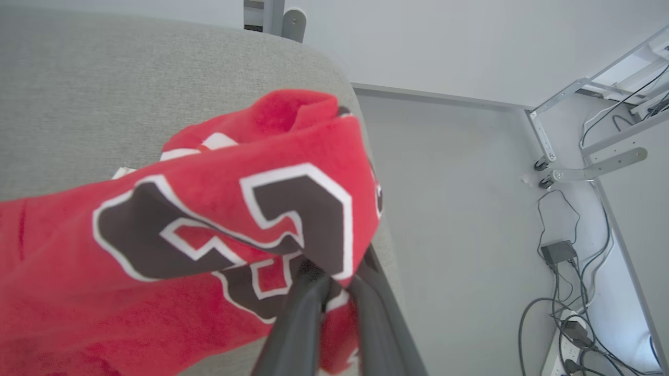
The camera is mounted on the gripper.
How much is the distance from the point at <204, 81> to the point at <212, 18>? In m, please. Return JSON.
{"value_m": 0.208}
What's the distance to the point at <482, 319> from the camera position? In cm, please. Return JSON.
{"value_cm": 67.2}
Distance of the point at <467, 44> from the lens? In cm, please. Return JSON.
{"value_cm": 66.1}
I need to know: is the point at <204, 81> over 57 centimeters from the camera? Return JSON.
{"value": false}
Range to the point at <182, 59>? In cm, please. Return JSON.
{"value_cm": 29.2}
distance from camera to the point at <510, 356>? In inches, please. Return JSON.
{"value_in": 26.3}
